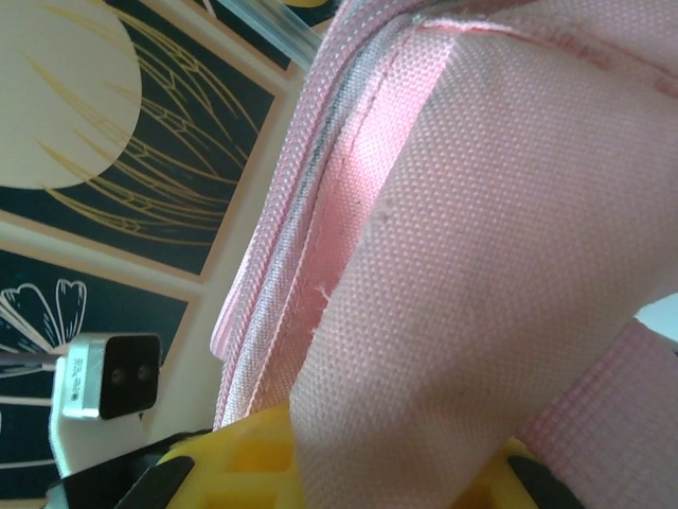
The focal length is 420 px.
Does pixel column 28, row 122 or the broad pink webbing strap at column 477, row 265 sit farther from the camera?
Pixel column 28, row 122 is more distant.
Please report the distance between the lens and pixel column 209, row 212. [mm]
I'd say 632 mm.
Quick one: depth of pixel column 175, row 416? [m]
It's roughly 0.650 m from the lens.
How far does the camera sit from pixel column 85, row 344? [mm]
215 mm from the camera.
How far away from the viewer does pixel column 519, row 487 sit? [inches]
Estimated at 2.2 in.
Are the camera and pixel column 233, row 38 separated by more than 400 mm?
yep
